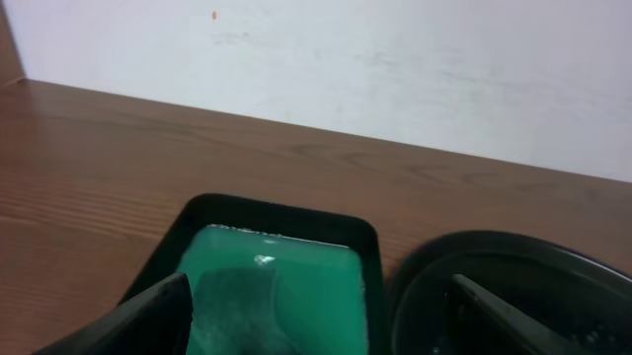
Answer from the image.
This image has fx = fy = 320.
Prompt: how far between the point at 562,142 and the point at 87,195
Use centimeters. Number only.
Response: 77.3

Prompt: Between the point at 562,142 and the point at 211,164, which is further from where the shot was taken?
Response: point at 562,142

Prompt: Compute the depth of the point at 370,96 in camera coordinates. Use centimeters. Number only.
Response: 58.0

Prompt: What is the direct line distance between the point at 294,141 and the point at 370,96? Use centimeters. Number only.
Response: 16.3

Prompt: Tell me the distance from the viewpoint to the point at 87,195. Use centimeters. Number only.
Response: 35.5

